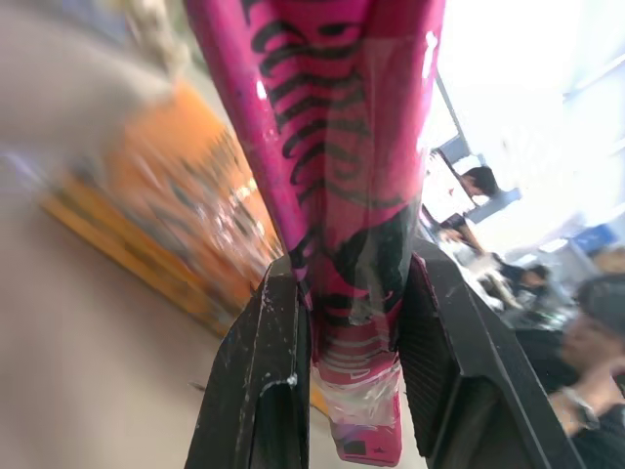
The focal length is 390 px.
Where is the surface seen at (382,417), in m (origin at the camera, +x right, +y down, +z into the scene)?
(0.019, 0.050, 0.106)

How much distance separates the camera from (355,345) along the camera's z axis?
2.96 inches

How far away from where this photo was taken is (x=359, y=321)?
0.069 meters

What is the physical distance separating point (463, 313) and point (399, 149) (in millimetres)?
28

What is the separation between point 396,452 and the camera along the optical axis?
11.7cm

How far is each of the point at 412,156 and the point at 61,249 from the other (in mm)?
168

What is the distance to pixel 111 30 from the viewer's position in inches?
10.38

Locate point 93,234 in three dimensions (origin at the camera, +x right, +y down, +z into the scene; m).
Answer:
(-0.100, -0.001, 0.173)

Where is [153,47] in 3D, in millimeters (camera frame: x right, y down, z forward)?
(-121, -144, 290)

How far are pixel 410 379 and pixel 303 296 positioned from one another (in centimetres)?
2.6

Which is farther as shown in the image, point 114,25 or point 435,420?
point 114,25

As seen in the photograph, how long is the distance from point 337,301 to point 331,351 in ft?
0.057

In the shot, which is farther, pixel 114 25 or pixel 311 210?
pixel 114 25

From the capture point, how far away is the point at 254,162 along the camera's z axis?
0.176 feet

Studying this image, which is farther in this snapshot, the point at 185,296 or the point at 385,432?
the point at 185,296

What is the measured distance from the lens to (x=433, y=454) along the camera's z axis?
65 millimetres

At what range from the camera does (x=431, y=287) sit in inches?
2.54

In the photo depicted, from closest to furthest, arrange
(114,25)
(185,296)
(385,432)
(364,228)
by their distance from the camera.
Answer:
1. (364,228)
2. (385,432)
3. (185,296)
4. (114,25)

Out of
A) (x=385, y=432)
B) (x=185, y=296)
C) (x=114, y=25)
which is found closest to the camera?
(x=385, y=432)

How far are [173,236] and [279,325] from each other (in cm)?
14.8

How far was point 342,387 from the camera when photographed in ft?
0.302

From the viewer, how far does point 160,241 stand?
184mm

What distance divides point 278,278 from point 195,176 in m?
0.186
